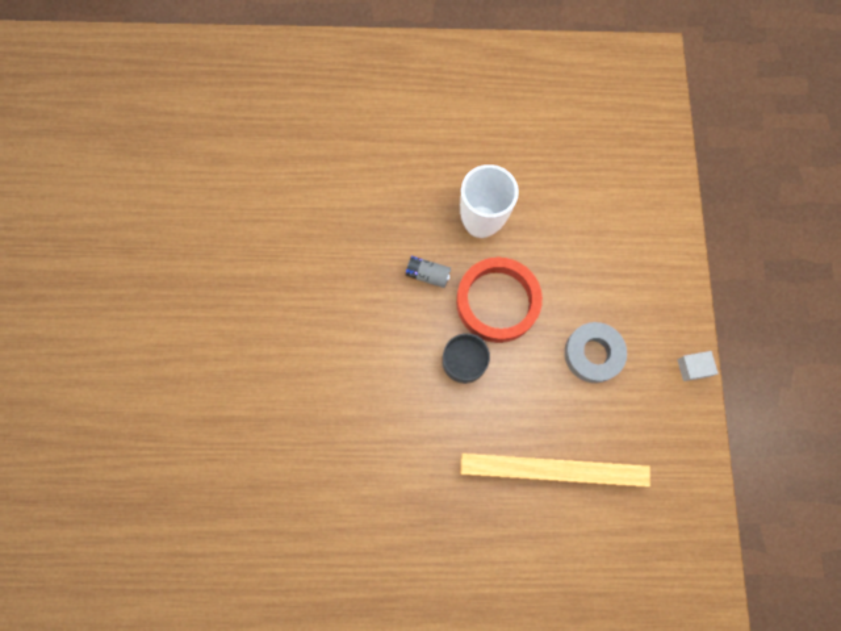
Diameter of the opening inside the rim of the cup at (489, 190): 2 in
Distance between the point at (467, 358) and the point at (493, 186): 8 in
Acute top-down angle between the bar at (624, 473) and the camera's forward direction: 90°
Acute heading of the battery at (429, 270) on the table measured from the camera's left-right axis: 18°
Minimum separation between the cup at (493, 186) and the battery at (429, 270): 2 in
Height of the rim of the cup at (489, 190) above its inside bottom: 3 in
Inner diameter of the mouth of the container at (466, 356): 2 in
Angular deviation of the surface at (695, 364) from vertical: 90°
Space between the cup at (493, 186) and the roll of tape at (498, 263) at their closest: 1 in
